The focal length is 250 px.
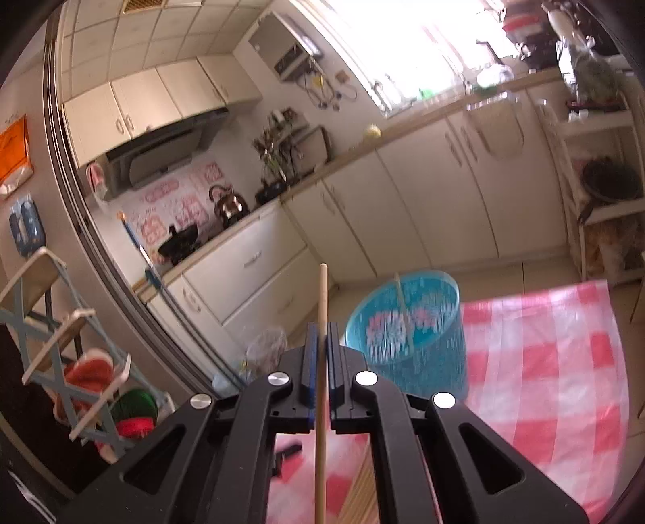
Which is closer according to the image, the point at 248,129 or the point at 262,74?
the point at 262,74

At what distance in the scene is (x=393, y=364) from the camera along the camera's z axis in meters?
0.215

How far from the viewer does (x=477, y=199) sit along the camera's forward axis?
869 millimetres

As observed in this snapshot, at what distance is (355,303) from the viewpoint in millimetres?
1500

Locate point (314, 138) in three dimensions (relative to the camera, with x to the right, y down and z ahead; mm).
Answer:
(-66, -990, 1686)

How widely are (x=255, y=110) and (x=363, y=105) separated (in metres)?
1.014

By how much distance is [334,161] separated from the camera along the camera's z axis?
1179 mm

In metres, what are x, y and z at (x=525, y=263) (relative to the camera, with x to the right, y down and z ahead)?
(0.952, -0.032, 0.881)

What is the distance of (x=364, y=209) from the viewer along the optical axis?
1.259 m

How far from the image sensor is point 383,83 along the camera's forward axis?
1248mm

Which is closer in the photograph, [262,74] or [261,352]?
[261,352]

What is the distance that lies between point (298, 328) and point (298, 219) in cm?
69.3

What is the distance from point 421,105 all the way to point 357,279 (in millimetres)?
1217

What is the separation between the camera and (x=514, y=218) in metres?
0.801

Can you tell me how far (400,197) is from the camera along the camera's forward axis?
1.098 m

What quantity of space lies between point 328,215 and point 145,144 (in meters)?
1.207

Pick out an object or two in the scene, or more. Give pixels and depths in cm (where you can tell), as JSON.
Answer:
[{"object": "folding wooden rack", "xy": [61, 323]}, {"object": "basket", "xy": [444, 363], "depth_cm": 21.7}]

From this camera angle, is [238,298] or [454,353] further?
[238,298]
